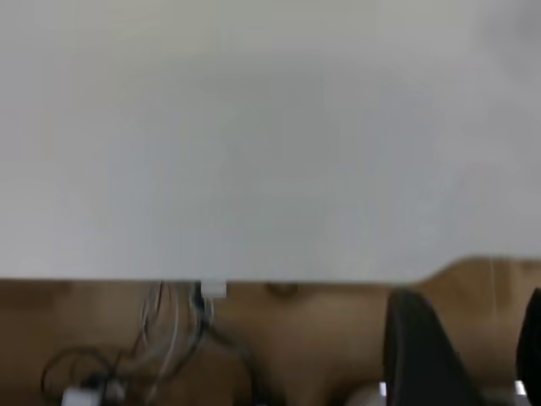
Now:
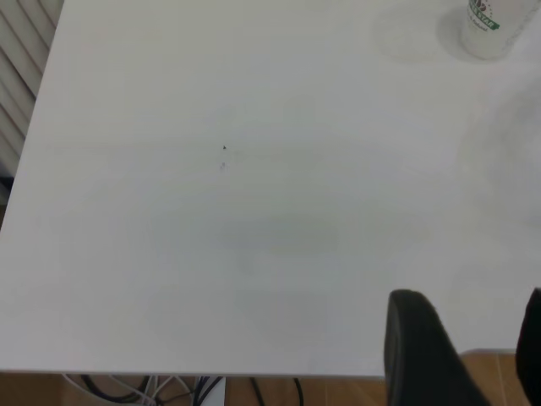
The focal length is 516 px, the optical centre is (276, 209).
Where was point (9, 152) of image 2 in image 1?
out of view
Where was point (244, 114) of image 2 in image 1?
out of view
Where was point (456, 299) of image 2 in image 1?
[456, 204]
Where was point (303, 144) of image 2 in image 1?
[302, 31]
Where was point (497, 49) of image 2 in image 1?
out of view
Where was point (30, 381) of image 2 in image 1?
hidden
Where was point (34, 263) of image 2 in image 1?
[23, 170]
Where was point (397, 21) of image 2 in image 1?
out of view
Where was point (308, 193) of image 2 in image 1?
[307, 90]
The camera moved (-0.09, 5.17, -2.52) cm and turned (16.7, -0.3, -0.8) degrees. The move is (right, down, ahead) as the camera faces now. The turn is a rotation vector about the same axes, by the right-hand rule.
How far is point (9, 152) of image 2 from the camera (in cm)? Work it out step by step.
Same point in image 1: out of view, so can't triangulate
Estimated depth ~ 100.9 cm
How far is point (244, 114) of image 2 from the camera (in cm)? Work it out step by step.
Same point in image 1: out of view, so can't triangulate
Estimated depth ~ 58.9 cm
